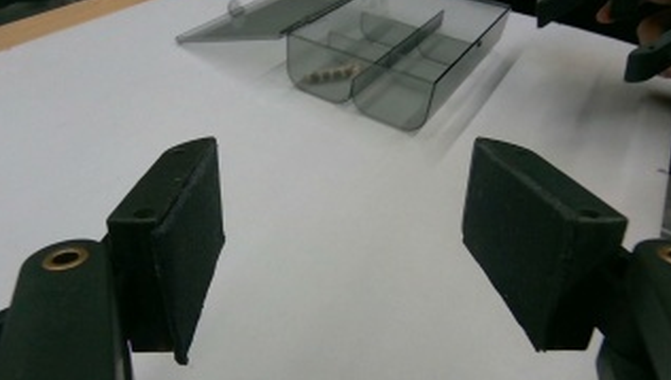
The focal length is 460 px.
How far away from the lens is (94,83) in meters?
0.364

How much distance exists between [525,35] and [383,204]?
0.320 meters

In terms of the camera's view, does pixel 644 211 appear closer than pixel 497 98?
Yes

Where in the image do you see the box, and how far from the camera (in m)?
[400,56], 0.409 m

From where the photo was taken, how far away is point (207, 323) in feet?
0.709

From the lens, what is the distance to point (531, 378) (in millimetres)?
210

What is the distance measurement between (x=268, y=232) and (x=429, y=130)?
0.157 meters

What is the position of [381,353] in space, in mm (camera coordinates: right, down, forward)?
(21, 75, 213)

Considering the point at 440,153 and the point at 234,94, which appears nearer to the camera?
the point at 440,153

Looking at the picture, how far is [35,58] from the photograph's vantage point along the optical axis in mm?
386

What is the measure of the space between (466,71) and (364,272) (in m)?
0.216

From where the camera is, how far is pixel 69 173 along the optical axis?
285mm

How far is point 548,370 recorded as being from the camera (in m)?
0.214

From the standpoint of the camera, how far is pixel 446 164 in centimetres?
32.3

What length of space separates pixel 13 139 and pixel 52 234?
0.348 feet

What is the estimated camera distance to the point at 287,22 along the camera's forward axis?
45.3 centimetres

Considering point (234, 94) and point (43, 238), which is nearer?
point (43, 238)

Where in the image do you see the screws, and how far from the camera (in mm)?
[330,73], 351 mm

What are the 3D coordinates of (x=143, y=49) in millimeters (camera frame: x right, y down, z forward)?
(-175, -128, 411)
